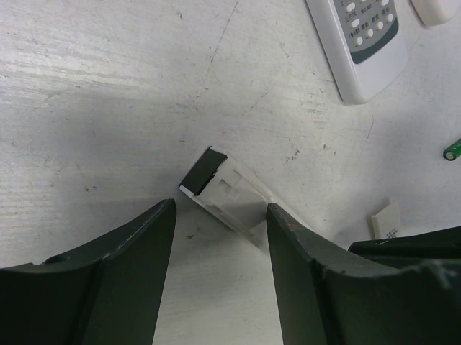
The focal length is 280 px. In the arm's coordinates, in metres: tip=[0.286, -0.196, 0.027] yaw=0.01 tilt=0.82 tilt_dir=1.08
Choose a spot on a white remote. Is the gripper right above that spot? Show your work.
White remote: pixel (359, 30)
Going straight down, the gripper lands at: (219, 208)
Gap right in the image ≈ 0.084 m
Gap up in the image ≈ 0.098 m
Image right, in the arm's axes = (cos(yaw), sin(yaw)) = (cos(0.01), sin(0.01)) = (1.000, 0.010)
Image up, in the arm's axes = (-sin(yaw), cos(yaw)) = (-0.010, 1.000)
Move = gap right × image right + gap up × image up = 0.084 × (1.000, 0.010) + 0.098 × (-0.010, 1.000) = (0.083, 0.099) m
Target = tip + move = (0.286, -0.196) + (0.083, 0.099) = (0.369, -0.097) m
Distance to move = √(0.083² + 0.099²) = 0.129 m
Lined up (within 0.02 m)? 0.129 ≥ 0.02, so no
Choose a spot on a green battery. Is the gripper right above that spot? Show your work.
Green battery: pixel (451, 152)
Going straight down, the gripper lands at: (219, 208)
Gap right in the image ≈ 0.230 m
Gap up in the image ≈ 0.021 m
Image right, in the arm's axes = (cos(yaw), sin(yaw)) = (cos(0.01), sin(0.01)) = (1.000, 0.010)
Image up, in the arm's axes = (-sin(yaw), cos(yaw)) = (-0.010, 1.000)
Move = gap right × image right + gap up × image up = 0.230 × (1.000, 0.010) + 0.021 × (-0.010, 1.000) = (0.230, 0.023) m
Target = tip + move = (0.286, -0.196) + (0.230, 0.023) = (0.516, -0.173) m
Distance to move = √(0.230² + 0.023²) = 0.231 m
Lined up (within 0.02 m)? 0.231 ≥ 0.02, so no
